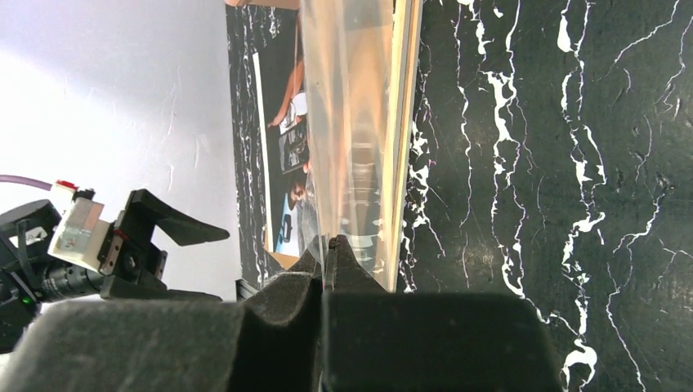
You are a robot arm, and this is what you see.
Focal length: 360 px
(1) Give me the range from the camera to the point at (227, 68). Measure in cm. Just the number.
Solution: 87.0
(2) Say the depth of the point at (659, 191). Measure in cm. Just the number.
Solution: 22.1
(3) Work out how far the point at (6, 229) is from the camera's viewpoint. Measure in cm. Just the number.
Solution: 36.1
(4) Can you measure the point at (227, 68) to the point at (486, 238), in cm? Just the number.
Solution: 77.9
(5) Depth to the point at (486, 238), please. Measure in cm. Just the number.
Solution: 32.4
